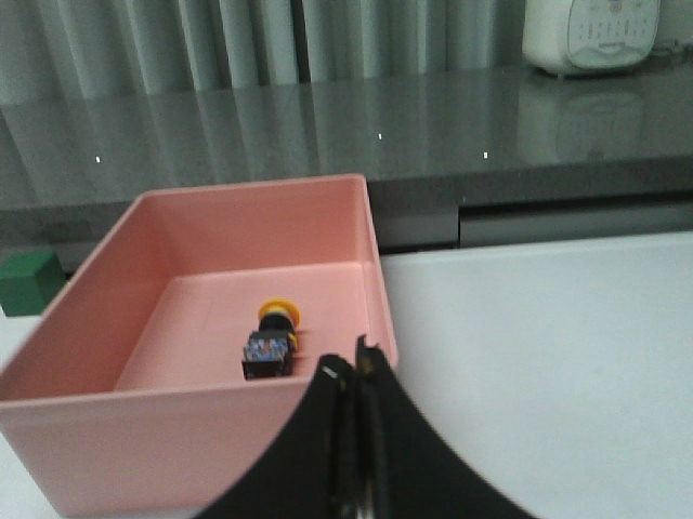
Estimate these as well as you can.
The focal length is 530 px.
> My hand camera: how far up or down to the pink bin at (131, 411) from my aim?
123 mm down.
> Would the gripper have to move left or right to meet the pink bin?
Left.
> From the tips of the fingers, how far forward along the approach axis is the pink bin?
153 mm.
